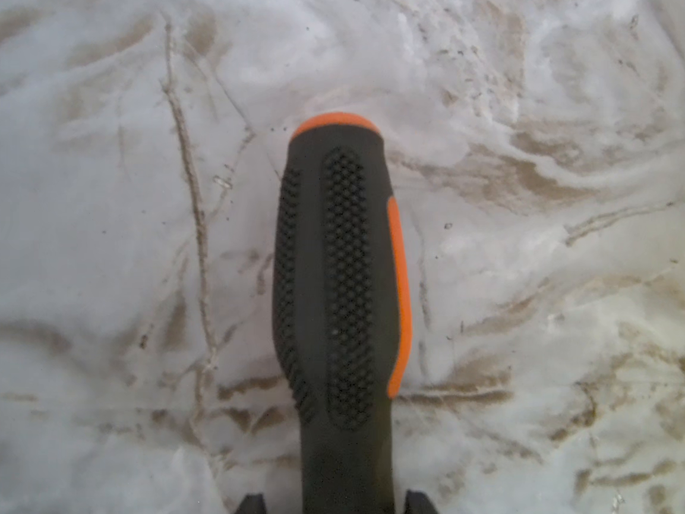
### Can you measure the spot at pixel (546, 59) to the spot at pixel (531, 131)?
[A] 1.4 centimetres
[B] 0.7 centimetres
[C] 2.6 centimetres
C

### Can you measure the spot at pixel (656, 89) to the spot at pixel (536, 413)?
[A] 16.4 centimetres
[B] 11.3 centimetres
B

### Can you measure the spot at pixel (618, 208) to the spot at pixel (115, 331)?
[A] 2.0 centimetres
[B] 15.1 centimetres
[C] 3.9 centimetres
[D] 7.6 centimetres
B

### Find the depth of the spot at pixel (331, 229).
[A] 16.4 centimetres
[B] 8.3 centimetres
B

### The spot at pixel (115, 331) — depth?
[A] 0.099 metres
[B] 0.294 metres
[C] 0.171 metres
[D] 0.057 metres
A

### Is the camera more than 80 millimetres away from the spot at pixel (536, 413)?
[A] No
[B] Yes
B

